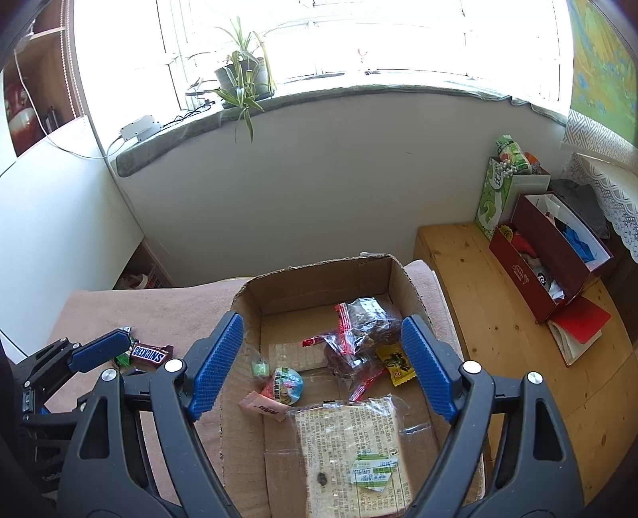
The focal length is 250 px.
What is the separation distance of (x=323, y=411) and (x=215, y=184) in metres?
0.63

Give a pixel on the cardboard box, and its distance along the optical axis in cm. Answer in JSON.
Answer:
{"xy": [319, 279], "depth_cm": 25.9}

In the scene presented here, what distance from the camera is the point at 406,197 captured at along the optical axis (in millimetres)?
667

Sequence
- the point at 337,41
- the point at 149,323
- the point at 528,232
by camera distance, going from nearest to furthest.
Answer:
the point at 149,323, the point at 528,232, the point at 337,41

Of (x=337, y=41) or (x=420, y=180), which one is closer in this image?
(x=420, y=180)

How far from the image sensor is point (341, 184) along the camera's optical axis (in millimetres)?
640

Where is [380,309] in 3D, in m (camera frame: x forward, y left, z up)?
(0.213, -0.053, -0.053)

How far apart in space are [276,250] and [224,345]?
2.320 ft

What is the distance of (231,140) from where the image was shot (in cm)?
54.2

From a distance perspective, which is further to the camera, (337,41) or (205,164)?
(337,41)

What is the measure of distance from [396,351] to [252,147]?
552 millimetres

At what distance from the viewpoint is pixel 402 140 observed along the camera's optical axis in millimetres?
556

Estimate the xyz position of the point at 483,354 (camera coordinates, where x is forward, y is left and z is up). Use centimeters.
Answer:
(41.5, -35.4, -22.4)

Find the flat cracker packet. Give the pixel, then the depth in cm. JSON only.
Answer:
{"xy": [351, 450], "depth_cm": 13.3}

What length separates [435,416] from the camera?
6.27 inches

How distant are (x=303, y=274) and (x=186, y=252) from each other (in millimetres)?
704

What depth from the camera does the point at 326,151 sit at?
0.58 meters

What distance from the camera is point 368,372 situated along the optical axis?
191 millimetres

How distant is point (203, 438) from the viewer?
0.18 metres
